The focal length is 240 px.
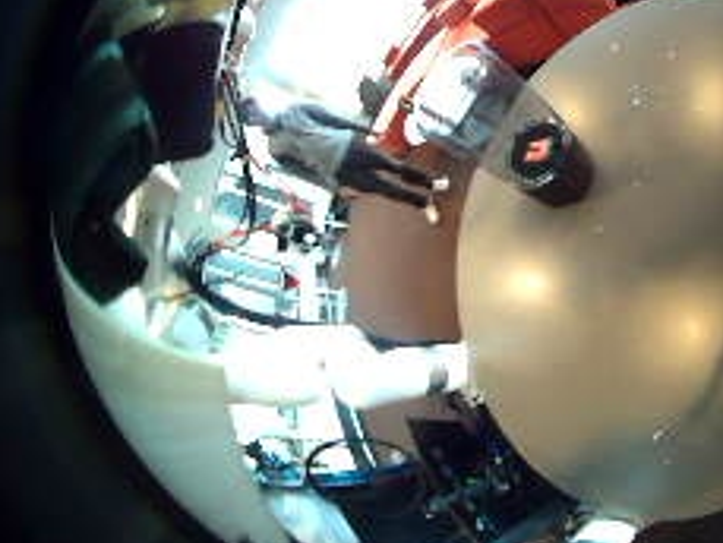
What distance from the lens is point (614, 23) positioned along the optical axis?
3.36 inches

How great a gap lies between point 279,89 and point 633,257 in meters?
6.705

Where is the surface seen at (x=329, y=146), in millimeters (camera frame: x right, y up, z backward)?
(-279, 841, -1618)

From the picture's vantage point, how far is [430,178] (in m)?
2.025

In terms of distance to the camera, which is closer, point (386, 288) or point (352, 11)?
point (386, 288)

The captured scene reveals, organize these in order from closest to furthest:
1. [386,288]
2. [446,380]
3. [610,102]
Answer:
[610,102]
[446,380]
[386,288]

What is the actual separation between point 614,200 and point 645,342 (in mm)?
196

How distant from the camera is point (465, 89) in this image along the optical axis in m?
0.162

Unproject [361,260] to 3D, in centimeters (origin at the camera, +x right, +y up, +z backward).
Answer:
(-0.1, 16.4, -381.3)

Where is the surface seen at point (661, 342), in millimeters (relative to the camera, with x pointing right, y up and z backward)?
(300, -124, -128)

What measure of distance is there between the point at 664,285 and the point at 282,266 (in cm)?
506.2

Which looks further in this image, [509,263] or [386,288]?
[386,288]

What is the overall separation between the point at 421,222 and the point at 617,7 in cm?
219.4

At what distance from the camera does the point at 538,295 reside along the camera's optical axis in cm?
30.2

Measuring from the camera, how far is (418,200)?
2.072 m

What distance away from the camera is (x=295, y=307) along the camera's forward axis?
4453mm

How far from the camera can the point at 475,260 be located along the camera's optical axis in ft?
1.468

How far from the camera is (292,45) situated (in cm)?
403.6

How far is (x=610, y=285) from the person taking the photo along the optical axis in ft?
0.627

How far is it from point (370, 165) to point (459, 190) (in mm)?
753

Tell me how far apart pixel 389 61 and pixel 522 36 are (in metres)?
4.309

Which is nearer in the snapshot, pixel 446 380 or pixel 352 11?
pixel 446 380

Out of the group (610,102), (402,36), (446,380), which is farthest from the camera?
(402,36)
